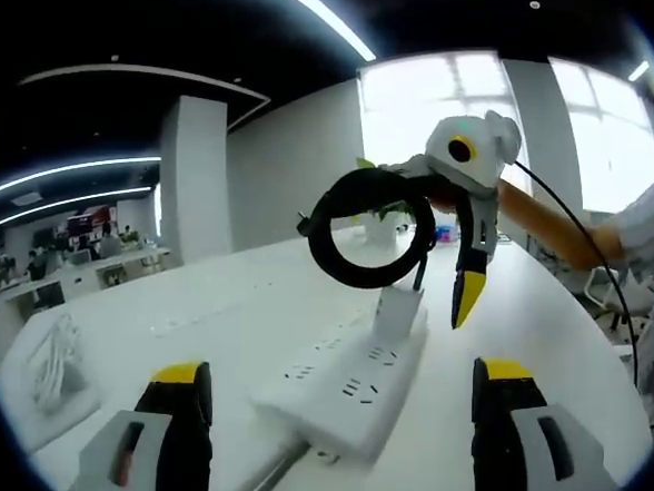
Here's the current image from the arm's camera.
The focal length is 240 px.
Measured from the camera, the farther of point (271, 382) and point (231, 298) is point (231, 298).
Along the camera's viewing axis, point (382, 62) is 201.4 centimeters out.
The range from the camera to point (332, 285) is 45.2 centimeters.
